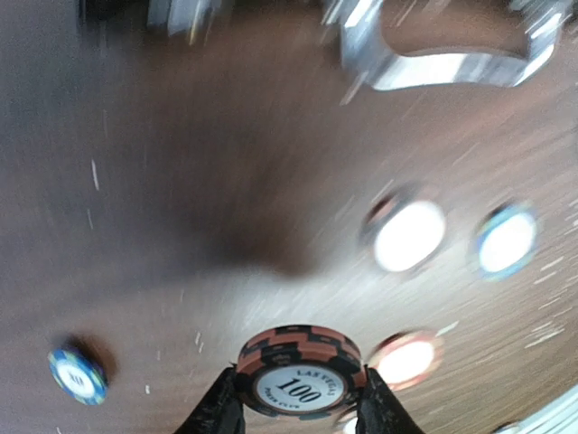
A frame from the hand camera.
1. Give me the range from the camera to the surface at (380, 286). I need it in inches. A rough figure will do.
The surface at (380, 286) has a depth from the camera of 5 inches.
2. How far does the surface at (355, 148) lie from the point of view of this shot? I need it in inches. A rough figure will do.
Looking through the camera, the surface at (355, 148) is about 5 inches away.
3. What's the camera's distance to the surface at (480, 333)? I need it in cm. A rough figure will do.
Along the camera's viewing axis, the surface at (480, 333) is 15 centimetres out.
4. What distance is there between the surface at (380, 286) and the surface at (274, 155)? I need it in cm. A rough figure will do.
The direct distance between the surface at (380, 286) and the surface at (274, 155) works out to 8 centimetres.
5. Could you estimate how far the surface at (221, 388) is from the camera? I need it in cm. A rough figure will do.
From the viewpoint of this photo, the surface at (221, 388) is 8 centimetres away.
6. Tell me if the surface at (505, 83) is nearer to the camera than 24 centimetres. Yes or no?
yes
